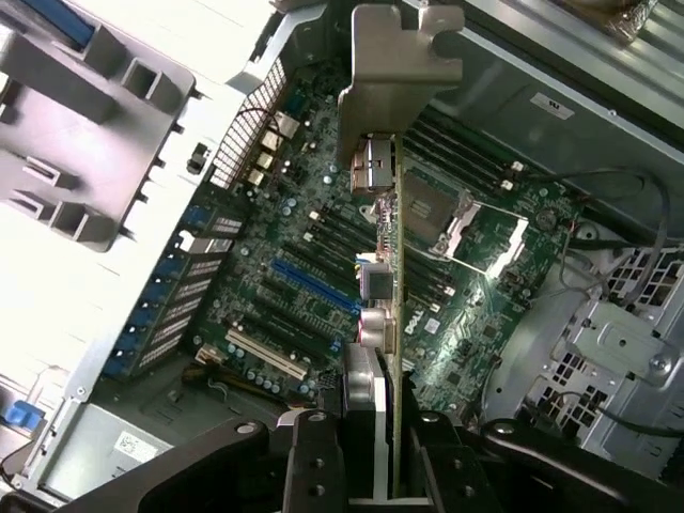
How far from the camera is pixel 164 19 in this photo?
0.425 meters

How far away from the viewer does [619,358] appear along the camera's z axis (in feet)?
1.122

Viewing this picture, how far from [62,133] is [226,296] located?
23.6 cm

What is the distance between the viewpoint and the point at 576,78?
0.867 feet

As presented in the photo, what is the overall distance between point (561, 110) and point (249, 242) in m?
0.288

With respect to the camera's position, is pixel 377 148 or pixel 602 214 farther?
pixel 602 214

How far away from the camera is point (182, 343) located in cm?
41.7

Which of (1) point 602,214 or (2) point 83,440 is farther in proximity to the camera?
(1) point 602,214

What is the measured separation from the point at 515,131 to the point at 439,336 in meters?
0.203

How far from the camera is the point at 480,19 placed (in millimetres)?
261

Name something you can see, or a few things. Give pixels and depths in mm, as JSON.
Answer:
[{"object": "motherboard", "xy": [470, 310], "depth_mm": 417}, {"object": "gpu", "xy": [387, 289], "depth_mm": 133}]

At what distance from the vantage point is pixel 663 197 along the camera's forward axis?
0.324 metres

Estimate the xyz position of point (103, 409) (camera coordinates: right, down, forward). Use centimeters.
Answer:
(-15.6, 9.7, 27.3)

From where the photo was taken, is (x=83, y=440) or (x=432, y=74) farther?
(x=83, y=440)

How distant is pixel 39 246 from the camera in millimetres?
433

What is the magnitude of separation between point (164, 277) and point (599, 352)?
1.140ft

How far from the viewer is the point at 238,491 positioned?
0.313 feet

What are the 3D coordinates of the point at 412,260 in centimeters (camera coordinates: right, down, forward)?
(7.0, -0.2, 41.4)
